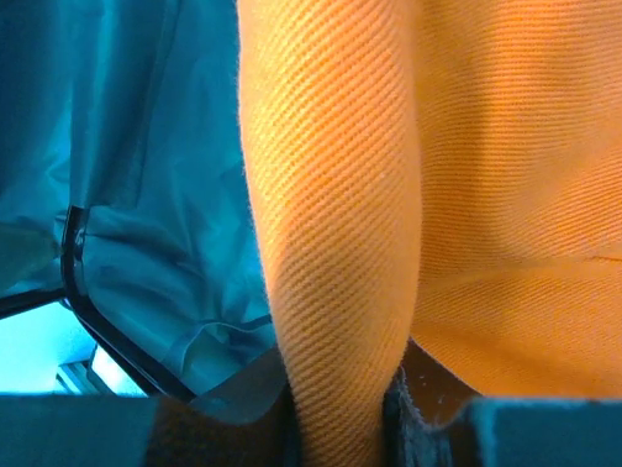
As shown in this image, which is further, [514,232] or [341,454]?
[514,232]

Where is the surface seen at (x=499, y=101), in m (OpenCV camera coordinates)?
(0.050, -0.035, 0.125)

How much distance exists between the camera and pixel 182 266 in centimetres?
47.7

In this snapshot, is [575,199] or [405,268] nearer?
[405,268]

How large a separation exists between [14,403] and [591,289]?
160 millimetres

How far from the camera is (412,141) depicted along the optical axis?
0.301ft

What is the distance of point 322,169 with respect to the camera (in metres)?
0.084

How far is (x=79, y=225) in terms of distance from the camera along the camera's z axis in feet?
1.432

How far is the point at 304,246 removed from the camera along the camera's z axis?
0.086 metres

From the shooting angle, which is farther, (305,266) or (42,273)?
(42,273)

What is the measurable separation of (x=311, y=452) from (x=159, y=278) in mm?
388

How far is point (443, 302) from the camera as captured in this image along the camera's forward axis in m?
0.154

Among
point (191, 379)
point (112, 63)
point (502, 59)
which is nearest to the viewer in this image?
point (502, 59)

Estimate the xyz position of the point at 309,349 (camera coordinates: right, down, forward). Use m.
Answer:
(0.000, 0.021, 0.089)

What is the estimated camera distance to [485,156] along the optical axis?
0.428ft

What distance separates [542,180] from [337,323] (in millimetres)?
82

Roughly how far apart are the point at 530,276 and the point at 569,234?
0.060 feet

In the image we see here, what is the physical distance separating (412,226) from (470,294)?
0.070 m

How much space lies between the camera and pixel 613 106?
0.410ft

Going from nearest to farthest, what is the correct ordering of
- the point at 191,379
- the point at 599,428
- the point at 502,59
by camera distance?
1. the point at 599,428
2. the point at 502,59
3. the point at 191,379

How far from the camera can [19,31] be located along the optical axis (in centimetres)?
40.4

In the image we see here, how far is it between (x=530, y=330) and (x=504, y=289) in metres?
0.018

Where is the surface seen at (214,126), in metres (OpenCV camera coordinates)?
(-0.088, -0.098, 0.458)
